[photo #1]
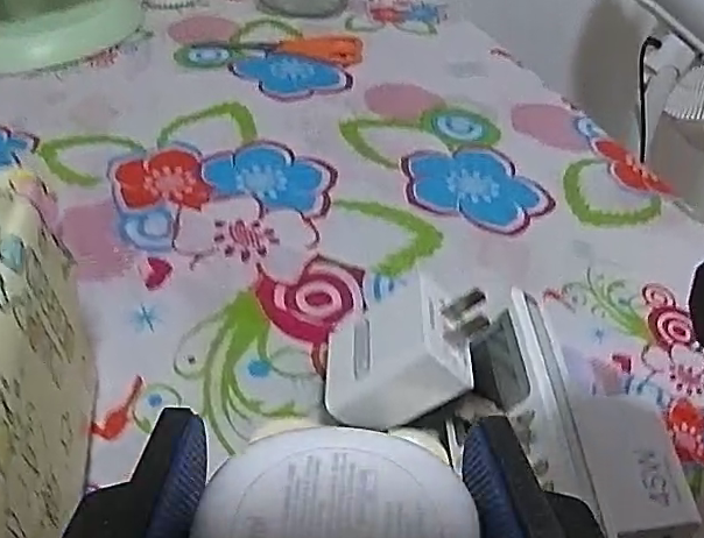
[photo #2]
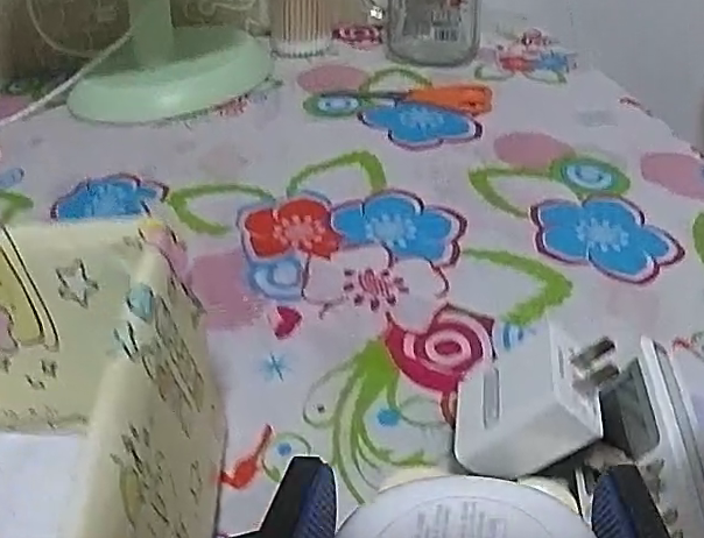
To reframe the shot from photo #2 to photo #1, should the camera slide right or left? Right.
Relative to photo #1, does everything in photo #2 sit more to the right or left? Right.
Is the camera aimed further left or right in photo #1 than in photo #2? Right.
